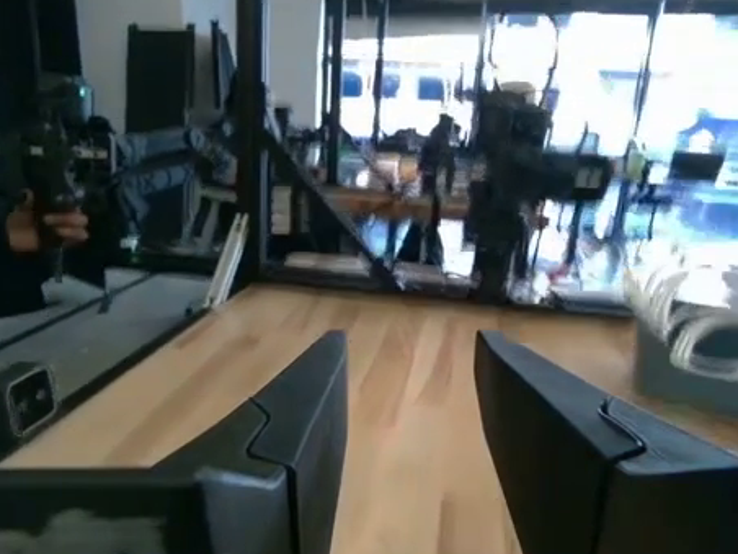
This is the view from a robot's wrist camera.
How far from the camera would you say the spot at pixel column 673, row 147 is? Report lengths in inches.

It's roughly 157.3 in from the lens.

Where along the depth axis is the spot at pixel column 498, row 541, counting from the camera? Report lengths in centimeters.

Close to 34.1 cm.

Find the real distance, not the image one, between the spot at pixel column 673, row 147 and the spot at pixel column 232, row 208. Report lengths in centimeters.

About 414.4 cm.

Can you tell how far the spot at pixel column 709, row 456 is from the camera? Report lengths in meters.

The depth is 0.062 m.

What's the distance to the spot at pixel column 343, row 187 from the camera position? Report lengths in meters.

That's 1.997 m.

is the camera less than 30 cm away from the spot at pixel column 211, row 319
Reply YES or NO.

NO

